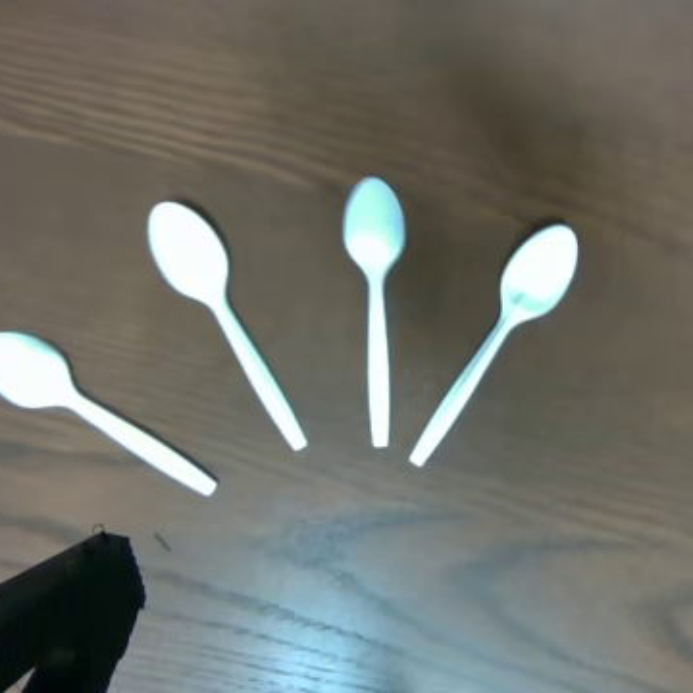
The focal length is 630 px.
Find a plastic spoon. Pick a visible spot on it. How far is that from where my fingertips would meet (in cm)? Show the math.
Where the fingertips would meet: at (417, 569), depth ~ 9.5 cm
Plastic spoon: at (189, 251), depth ~ 37.4 cm
Ahead = object depth - fingertip depth = 37.4 - 9.5 = 27.9 cm
Right of the fingertips ~ -13.9 cm
Down from the fingertips ~ -9.2 cm
Straight-line distance = sqrt(ahead**2 + right**2 + down**2) = sqrt(27.9**2 + (-13.9)**2 + (-9.2)**2) = 32.5 cm
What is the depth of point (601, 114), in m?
0.409
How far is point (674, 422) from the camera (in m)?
0.378
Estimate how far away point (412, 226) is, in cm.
39.3
